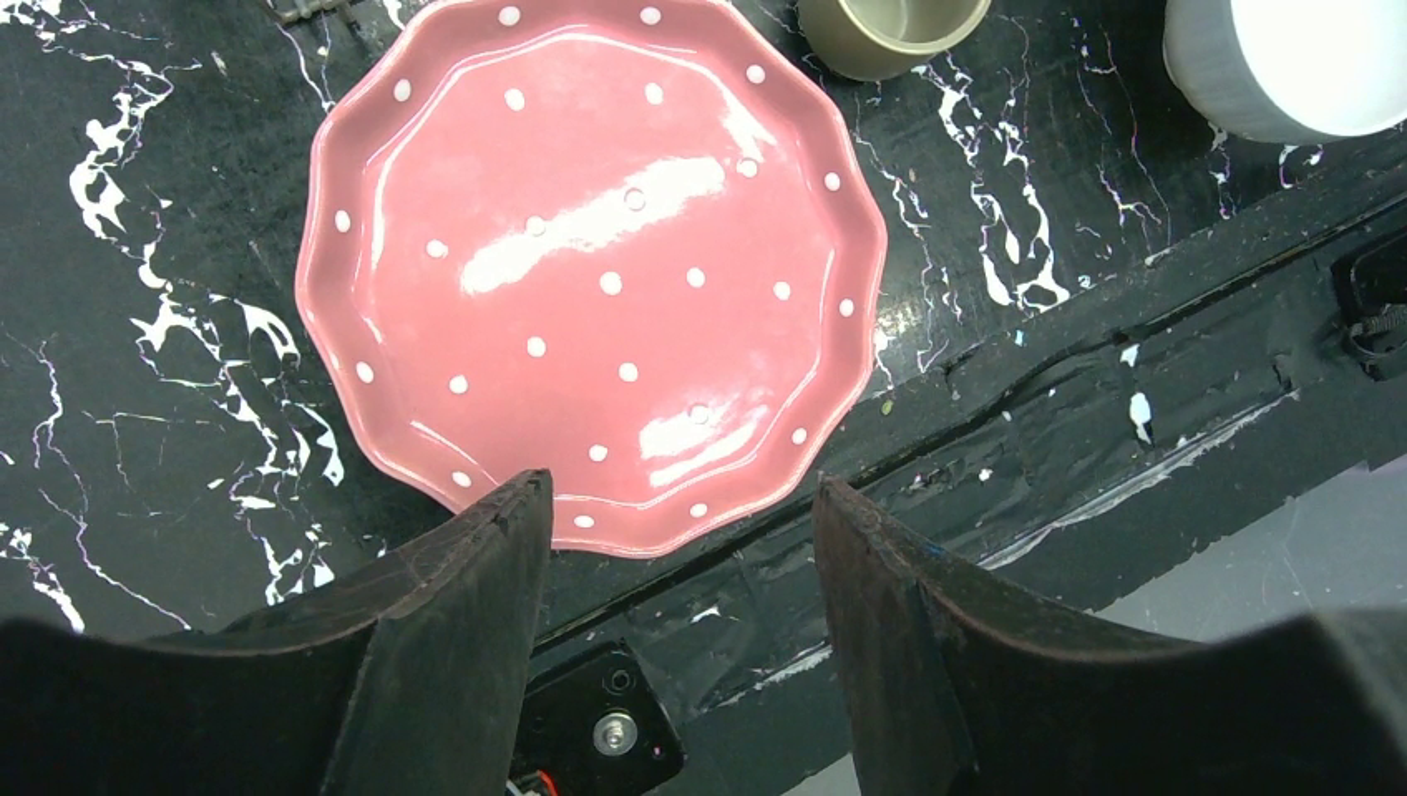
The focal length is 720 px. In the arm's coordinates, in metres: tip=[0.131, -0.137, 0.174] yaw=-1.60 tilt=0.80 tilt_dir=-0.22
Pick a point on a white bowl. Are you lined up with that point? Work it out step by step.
White bowl: at (1286, 67)
Going straight down, the gripper lands at: (625, 424)
Gap right in the image ≈ 0.260 m
Gap up in the image ≈ 0.139 m
Image right, in the arm's axes = (cos(yaw), sin(yaw)) = (cos(-1.60), sin(-1.60)) = (-0.029, -1.000)
Image up, in the arm's axes = (-sin(yaw), cos(yaw)) = (1.000, -0.029)
Move = gap right × image right + gap up × image up = 0.260 × (-0.029, -1.000) + 0.139 × (1.000, -0.029) = (0.131, -0.264) m
Target = tip + move = (0.131, -0.137) + (0.131, -0.264) = (0.262, -0.401) m
Distance to move = √(0.131² + (-0.264)²) = 0.295 m
Lined up (within 0.02 m)? 0.295 ≥ 0.02, so no
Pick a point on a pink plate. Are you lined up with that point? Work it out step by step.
Pink plate: at (593, 257)
Going straight down, the gripper lands at: (625, 424)
Gap right in the image ≈ -0.011 m
Gap up in the image ≈ 0.060 m
Image right, in the arm's axes = (cos(yaw), sin(yaw)) = (cos(-1.60), sin(-1.60)) = (-0.029, -1.000)
Image up, in the arm's axes = (-sin(yaw), cos(yaw)) = (1.000, -0.029)
Move = gap right × image right + gap up × image up = -0.011 × (-0.029, -1.000) + 0.060 × (1.000, -0.029) = (0.060, 0.009) m
Target = tip + move = (0.131, -0.137) + (0.060, 0.009) = (0.191, -0.128) m
Distance to move = √(0.060² + 0.009²) = 0.061 m
Lined up (within 0.02 m)? 0.061 ≥ 0.02, so no
